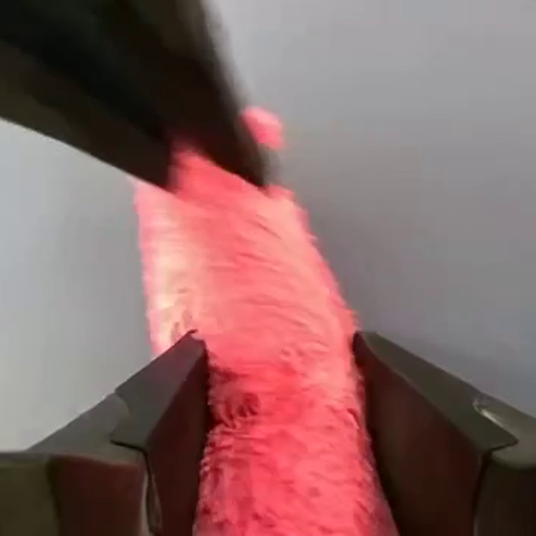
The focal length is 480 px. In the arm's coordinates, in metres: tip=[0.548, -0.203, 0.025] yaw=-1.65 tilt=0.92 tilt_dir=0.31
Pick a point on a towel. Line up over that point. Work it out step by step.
Towel: at (241, 268)
Where the gripper would land: (282, 355)
Gap right in the picture ≈ 0.000 m
Gap up in the picture ≈ 0.013 m
Picture right, in the arm's axes = (cos(yaw), sin(yaw)) = (cos(-1.65), sin(-1.65)) = (-0.079, -0.997)
Picture up, in the arm's axes = (-sin(yaw), cos(yaw)) = (0.997, -0.079)
Move = gap right · picture right + gap up · picture up = 0.000 · (-0.079, -0.997) + 0.013 · (0.997, -0.079) = (0.013, -0.001) m
Target = tip + move = (0.548, -0.203) + (0.013, -0.001) = (0.561, -0.204) m
Distance to move = √(0.013² + (-0.001)²) = 0.013 m
Lined up already (within 0.02 m)? 0.013 < 0.02, so yes
